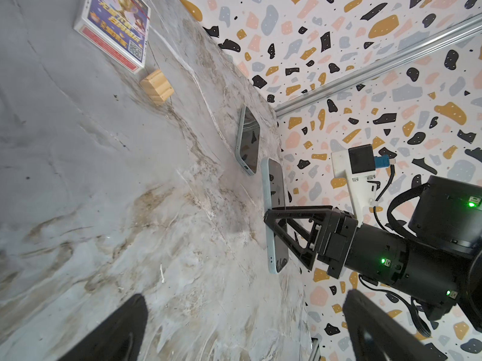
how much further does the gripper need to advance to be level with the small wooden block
approx. 21.1 cm
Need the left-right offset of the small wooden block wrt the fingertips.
left: 10.4 cm
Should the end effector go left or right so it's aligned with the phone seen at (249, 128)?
right
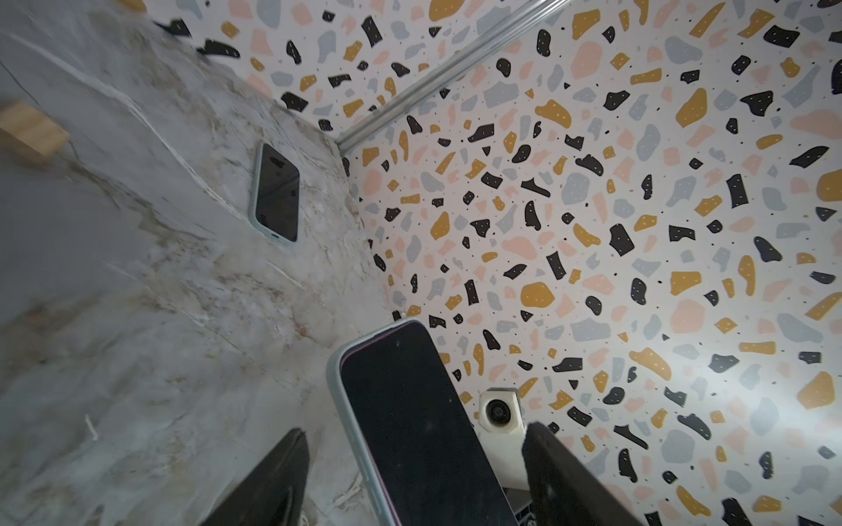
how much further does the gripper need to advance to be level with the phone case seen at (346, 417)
approx. 3.0 cm
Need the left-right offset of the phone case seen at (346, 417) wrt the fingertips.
left: 2.9 cm
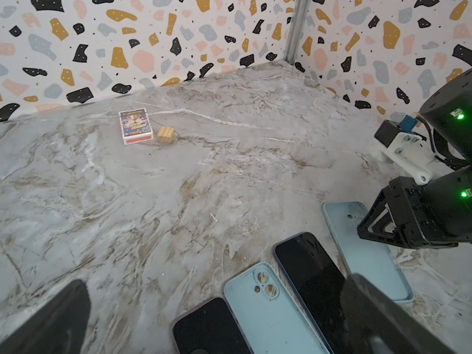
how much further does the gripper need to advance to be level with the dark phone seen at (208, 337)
approx. 11.3 cm
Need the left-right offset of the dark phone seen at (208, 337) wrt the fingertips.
left: 0.5 cm
